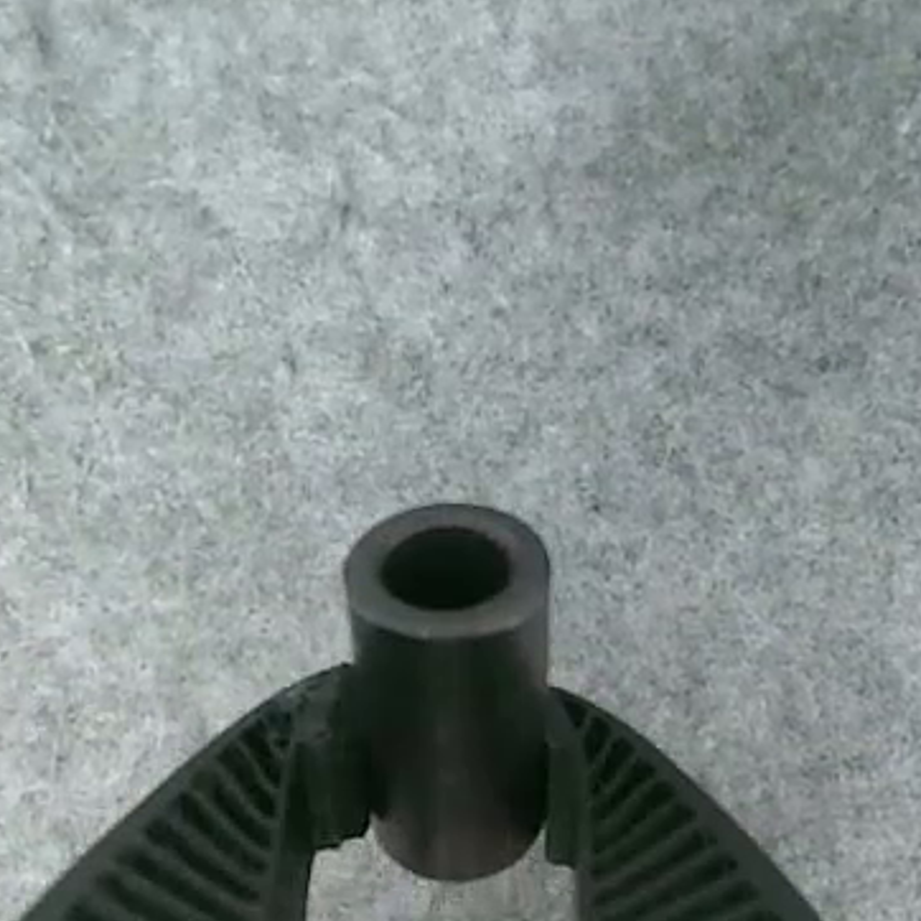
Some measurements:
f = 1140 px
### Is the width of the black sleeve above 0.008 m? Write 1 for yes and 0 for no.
1

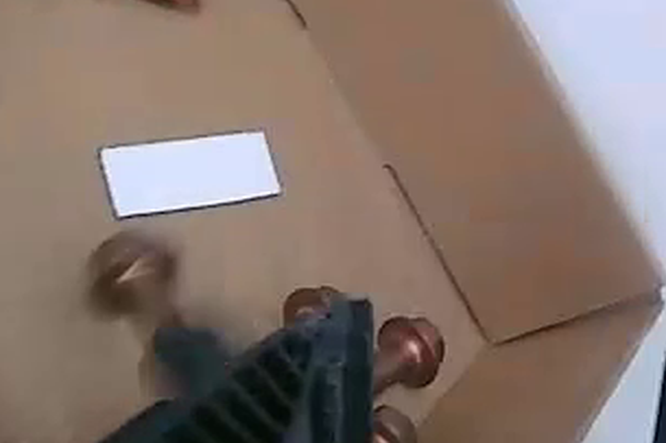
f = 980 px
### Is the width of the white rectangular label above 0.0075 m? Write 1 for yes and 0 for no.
1

